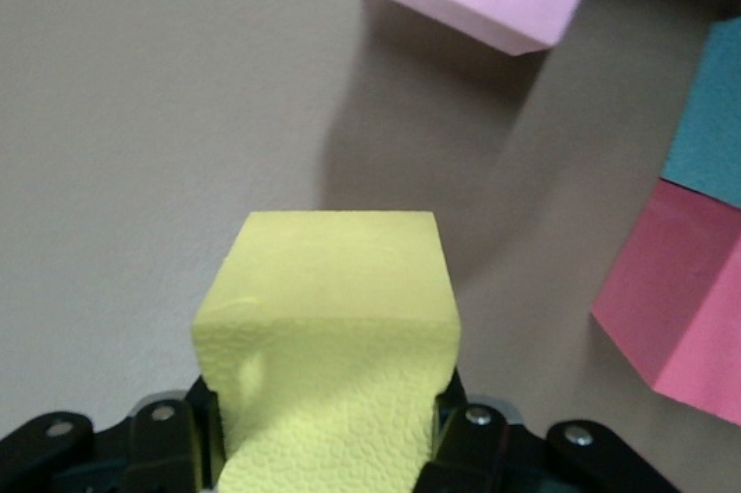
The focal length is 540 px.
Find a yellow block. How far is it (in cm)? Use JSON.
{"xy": [326, 330], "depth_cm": 12.0}
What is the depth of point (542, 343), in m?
0.22
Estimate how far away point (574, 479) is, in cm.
10.0
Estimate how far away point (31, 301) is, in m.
0.24
